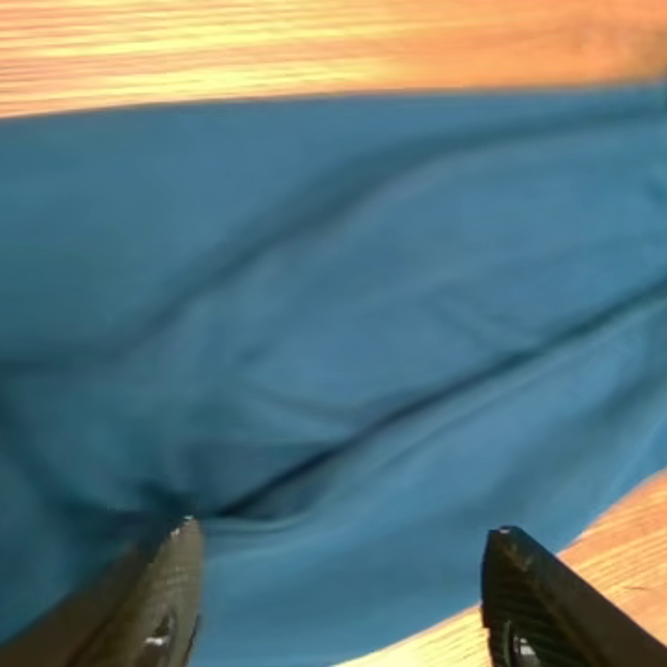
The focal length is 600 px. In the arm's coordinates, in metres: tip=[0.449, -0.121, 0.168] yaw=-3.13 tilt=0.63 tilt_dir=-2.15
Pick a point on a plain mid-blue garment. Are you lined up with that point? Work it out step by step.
Plain mid-blue garment: pixel (354, 325)
Where the gripper would land if lowered vertically: (187, 433)
Gap right in the picture ≈ 0.078 m
Gap up in the picture ≈ 0.049 m
Picture right, in the arm's axes = (cos(yaw), sin(yaw)) = (cos(-3.13), sin(-3.13)) = (-1.000, -0.012)
Picture up, in the arm's axes = (-sin(yaw), cos(yaw)) = (0.012, -1.000)
Move = gap right · picture right + gap up · picture up = 0.078 · (-1.000, -0.012) + 0.049 · (0.012, -1.000) = (-0.077, -0.050) m
New position = tip + move = (0.449, -0.121) + (-0.077, -0.050) = (0.372, -0.171) m
Length of the move = √((-0.077)² + (-0.050)²) = 0.092 m
Lined up (within 0.02 m)? 0.092 ≥ 0.02, so no
